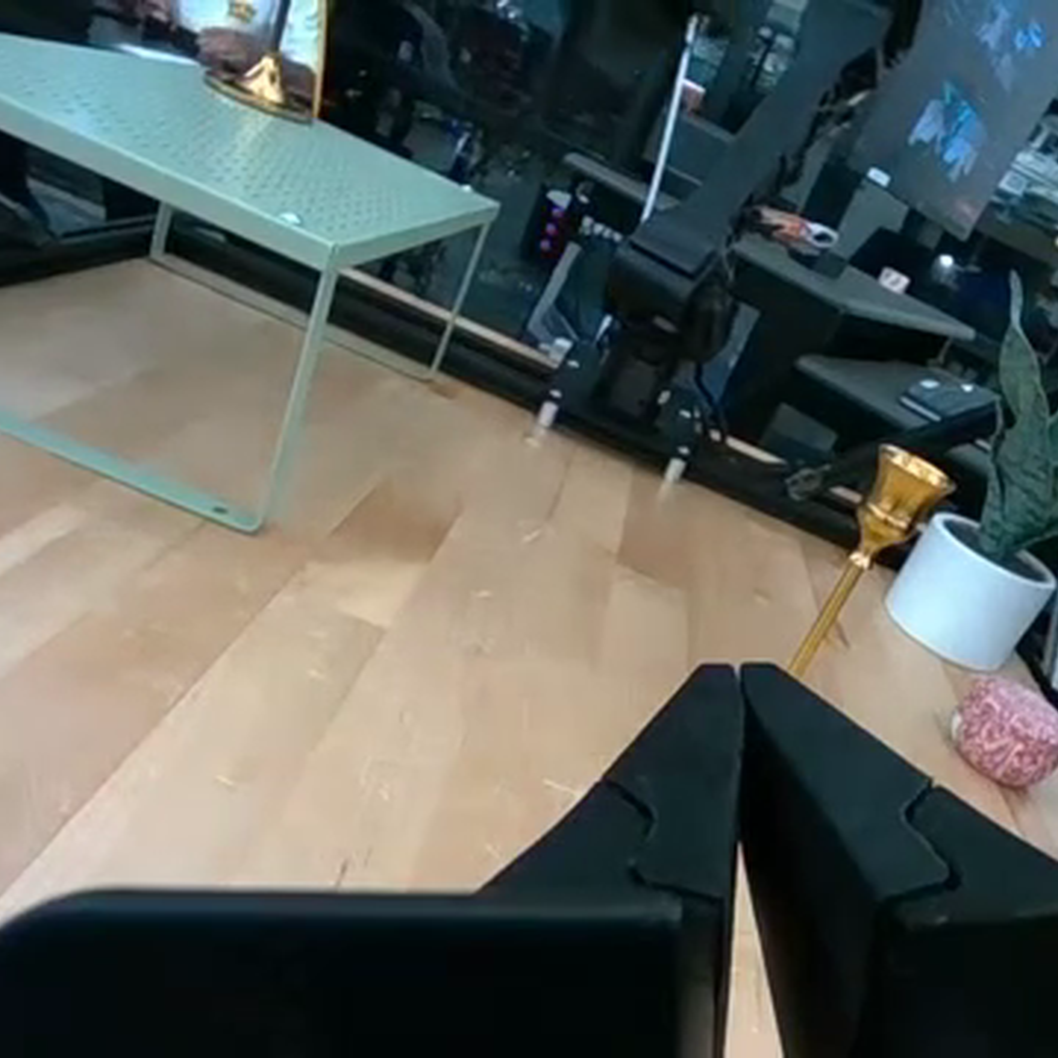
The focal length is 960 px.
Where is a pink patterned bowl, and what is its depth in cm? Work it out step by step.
Location: (1009, 733)
Edge pixels: (965, 698), (1052, 768)
Size in the image = √((1052 − 965)² + (768 − 698)²) = 112 px
Physical size ≈ 5.8 cm
Depth = focal length × physical size / size in the image = 960 × 5.8 / 112 = 49.7 cm
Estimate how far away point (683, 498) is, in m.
0.708
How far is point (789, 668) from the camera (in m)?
0.535
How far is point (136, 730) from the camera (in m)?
0.299
